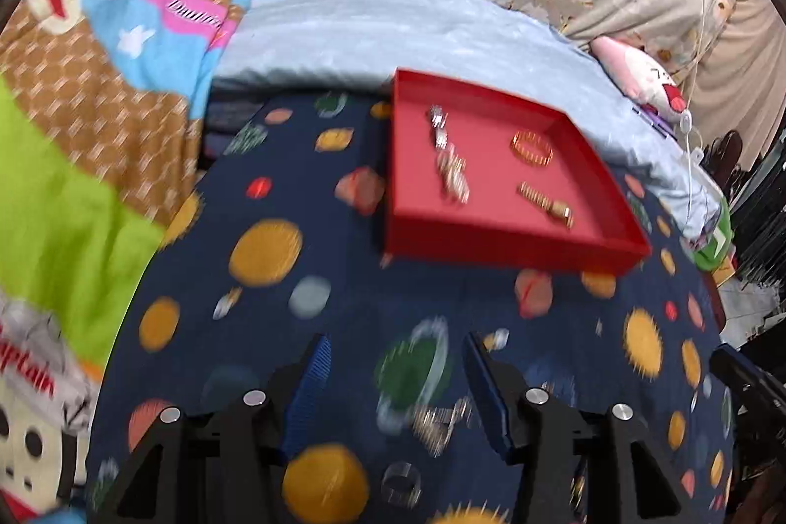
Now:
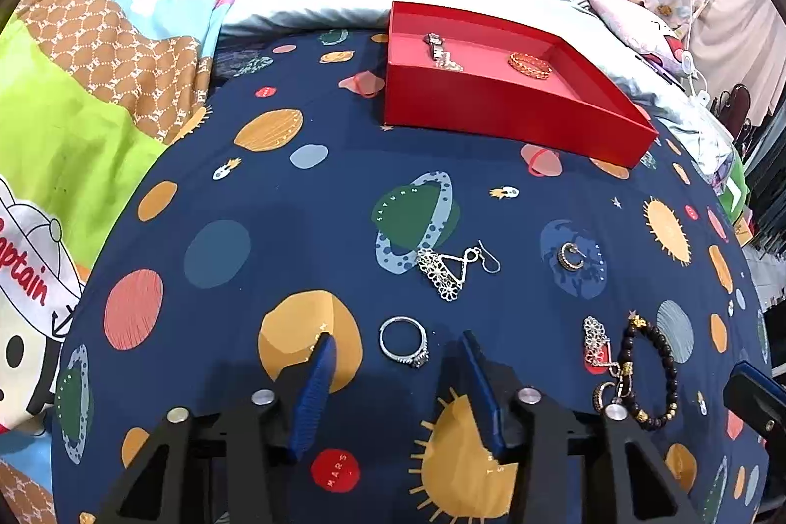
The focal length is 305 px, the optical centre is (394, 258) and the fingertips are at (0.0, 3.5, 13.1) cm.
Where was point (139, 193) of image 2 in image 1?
[139, 304]
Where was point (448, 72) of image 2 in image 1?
[455, 224]
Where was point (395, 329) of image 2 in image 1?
[394, 482]
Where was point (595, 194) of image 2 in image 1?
[579, 327]
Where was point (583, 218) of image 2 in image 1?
[564, 355]
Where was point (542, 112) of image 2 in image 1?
[542, 250]
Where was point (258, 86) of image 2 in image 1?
[250, 176]
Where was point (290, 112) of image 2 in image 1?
[287, 231]
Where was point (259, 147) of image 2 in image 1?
[257, 280]
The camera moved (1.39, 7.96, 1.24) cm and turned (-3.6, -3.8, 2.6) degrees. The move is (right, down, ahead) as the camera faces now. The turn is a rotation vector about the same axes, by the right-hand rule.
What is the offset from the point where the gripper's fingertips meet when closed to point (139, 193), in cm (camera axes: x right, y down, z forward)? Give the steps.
Match in image 1: (139, 304)
Lens distortion: too large to triangulate
Depth ≈ 15.9 cm
Right of the camera ≈ -18.3 cm
Down from the camera ≈ -4.7 cm
Offset = (right, down, depth) − fingertips = (-18.3, -4.7, 15.9) − (0.0, 3.5, 13.1) = (-18.3, -8.2, 2.8) cm
Would closing now pinch that exact spot? no
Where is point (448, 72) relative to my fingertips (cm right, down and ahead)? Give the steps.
Match in image 1: (455, 224)
Lens distortion: too large to triangulate
Depth ≈ 16.3 cm
Right of the camera ≈ 3.4 cm
Down from the camera ≈ -11.6 cm
Offset = (right, down, depth) − fingertips = (3.4, -11.6, 16.3) − (0.0, 3.5, 13.1) = (3.4, -15.1, 3.2) cm
Would closing now pinch that exact spot? no
